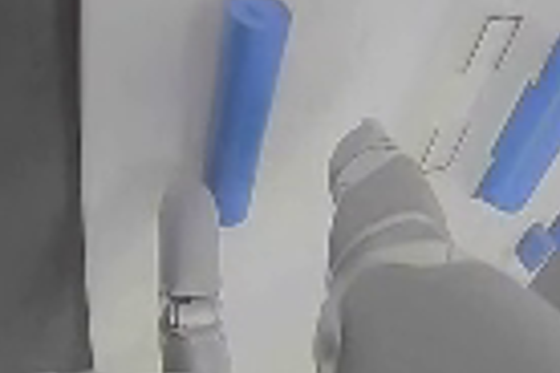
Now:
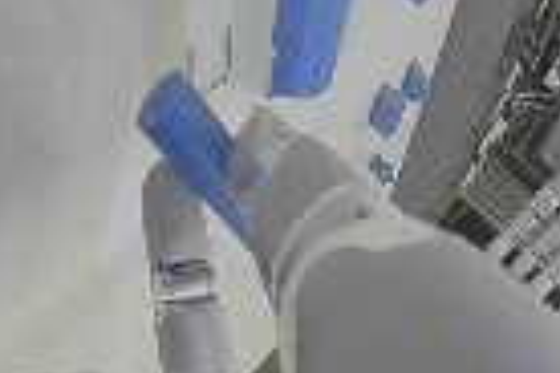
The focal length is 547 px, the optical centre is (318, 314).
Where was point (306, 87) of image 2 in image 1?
[503, 200]
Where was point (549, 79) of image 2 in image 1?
out of view
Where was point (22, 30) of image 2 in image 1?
[328, 49]
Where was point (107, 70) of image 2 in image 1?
[367, 116]
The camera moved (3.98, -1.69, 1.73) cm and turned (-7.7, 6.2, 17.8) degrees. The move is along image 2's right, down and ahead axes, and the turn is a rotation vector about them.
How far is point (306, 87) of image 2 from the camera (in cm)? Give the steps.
Match in image 1: (503, 200)
Lens distortion: too large to triangulate
Depth by eye ≈ 19.8 cm
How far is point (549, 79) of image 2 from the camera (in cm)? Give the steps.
Match in image 1: out of view, so can't triangulate
Depth by eye ≈ 85.0 cm
